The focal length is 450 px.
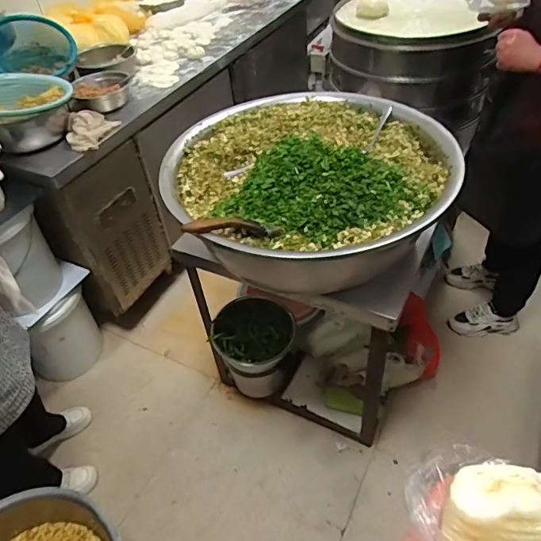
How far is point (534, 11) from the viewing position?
42.89 inches

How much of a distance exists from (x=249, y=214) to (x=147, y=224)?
94.2 centimetres

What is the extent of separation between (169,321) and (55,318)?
50.6 cm

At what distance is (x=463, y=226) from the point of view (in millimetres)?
1911

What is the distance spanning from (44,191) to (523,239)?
148.4cm

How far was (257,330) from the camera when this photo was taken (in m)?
1.405

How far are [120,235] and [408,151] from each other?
3.373 ft

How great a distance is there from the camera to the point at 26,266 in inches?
53.56

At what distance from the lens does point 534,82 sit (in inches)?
41.78

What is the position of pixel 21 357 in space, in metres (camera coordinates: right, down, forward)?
(-0.591, 0.206, 1.075)

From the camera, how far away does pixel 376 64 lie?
1456mm

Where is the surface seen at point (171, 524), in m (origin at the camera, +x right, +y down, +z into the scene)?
(-0.290, 0.747, 1.334)

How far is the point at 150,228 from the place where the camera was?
5.842 ft

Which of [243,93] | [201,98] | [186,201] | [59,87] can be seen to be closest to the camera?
[186,201]

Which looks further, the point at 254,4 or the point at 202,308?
the point at 254,4

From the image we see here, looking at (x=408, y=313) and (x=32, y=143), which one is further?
(x=408, y=313)

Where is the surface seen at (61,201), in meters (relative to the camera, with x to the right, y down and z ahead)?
(-0.618, -0.205, 1.341)

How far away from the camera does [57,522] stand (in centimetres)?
109.3

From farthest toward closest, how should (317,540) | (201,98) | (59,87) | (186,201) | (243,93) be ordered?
(243,93), (201,98), (59,87), (317,540), (186,201)

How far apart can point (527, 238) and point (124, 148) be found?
52.28 inches

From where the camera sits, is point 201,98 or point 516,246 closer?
point 516,246

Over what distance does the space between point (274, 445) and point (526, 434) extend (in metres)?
0.868

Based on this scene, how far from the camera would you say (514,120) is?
118.2 centimetres
